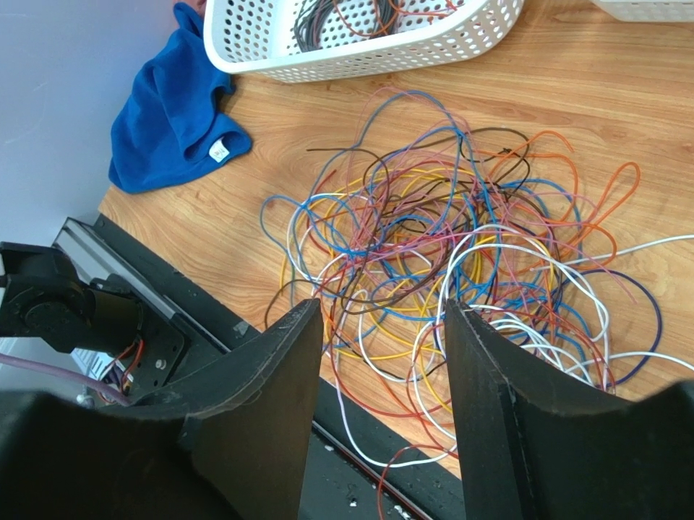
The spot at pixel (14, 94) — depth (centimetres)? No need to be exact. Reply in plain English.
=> The camera is 65 centimetres from the spot at pixel (14, 94).
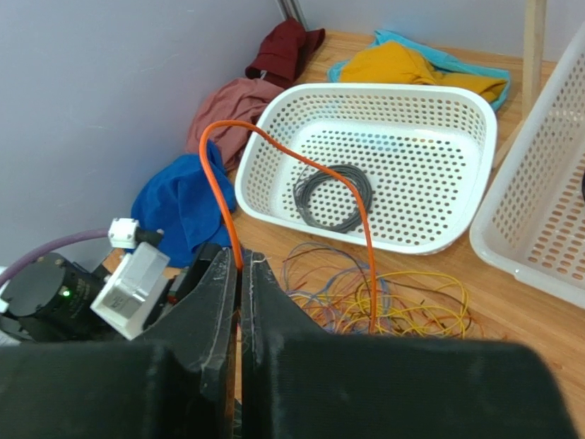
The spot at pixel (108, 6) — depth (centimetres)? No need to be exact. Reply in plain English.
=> The camera is 73 centimetres from the spot at pixel (108, 6).
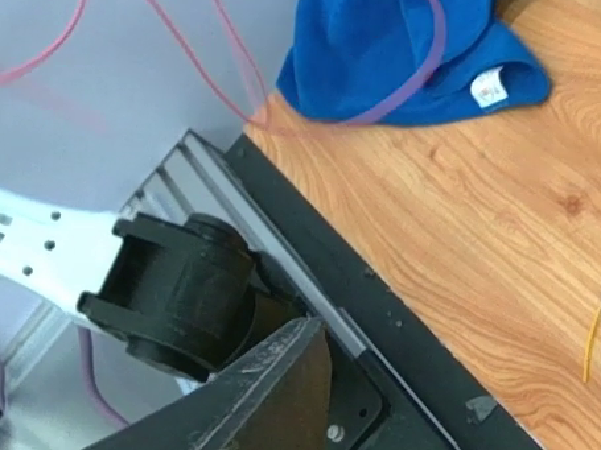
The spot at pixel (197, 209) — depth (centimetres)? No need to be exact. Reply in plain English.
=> The camera is 77 centimetres from the spot at pixel (197, 209).
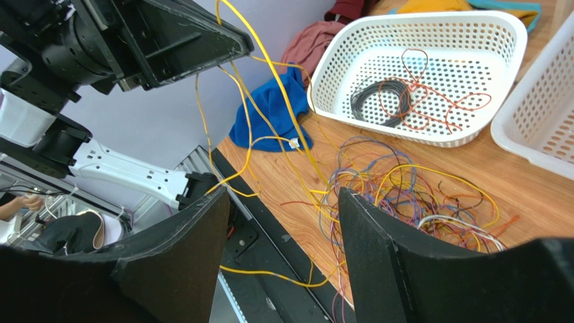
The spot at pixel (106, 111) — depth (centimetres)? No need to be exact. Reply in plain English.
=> The camera is 70 centimetres from the spot at pixel (106, 111).
